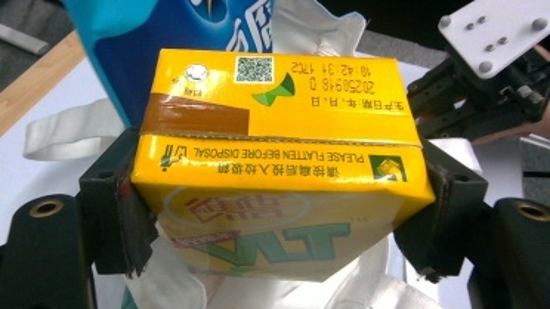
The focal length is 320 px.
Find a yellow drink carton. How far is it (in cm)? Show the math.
Position in the image: (281, 179)
Edge pixels: (135, 160), (426, 173)
Size in the image = sqrt((426 - 135)^2 + (173 - 160)^2) = 291 px
True size ≈ 6.7 cm
Depth = focal length * true size / size in the image = 320 * 6.7 / 291 = 7.4 cm
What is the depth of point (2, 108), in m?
0.395
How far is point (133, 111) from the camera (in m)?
0.134
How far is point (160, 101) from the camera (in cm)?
8.1
